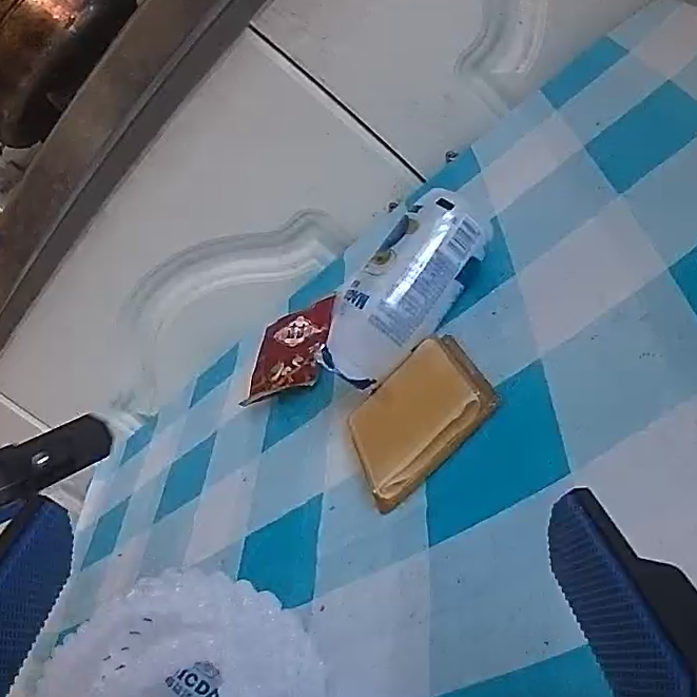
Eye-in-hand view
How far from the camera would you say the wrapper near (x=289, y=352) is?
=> Roughly 37.7 cm.
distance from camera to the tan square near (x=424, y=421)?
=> Around 24.5 cm.
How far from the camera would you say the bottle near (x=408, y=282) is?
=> Estimated at 27.6 cm.
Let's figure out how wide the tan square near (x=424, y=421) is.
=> Maybe 6.2 cm.
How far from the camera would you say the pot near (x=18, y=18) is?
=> I'd say 52.3 cm.
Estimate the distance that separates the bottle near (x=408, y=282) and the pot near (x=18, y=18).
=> Approximately 49.0 cm.
